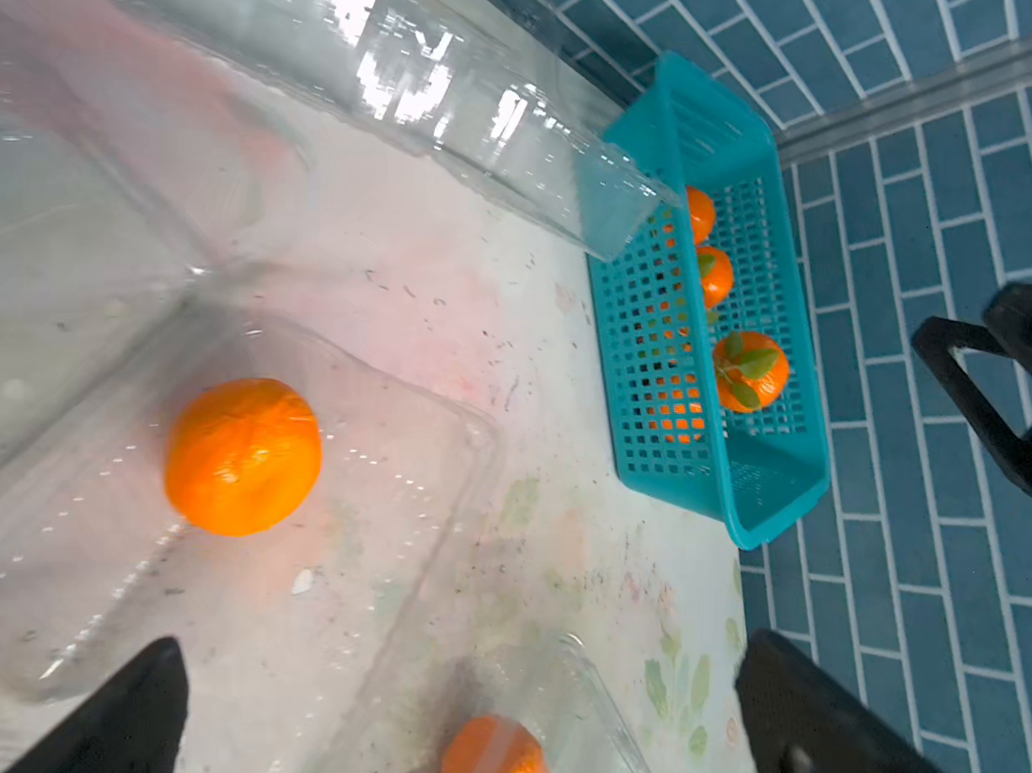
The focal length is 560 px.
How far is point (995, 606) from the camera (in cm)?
53.1
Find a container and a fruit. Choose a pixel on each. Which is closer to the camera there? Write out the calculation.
Container: at (670, 450), depth ≈ 43.8 cm
Fruit: at (243, 447), depth ≈ 21.0 cm
Compare the depths: 21.0 < 43.8
Closer: fruit
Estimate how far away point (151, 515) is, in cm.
23.8
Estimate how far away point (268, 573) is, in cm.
26.9
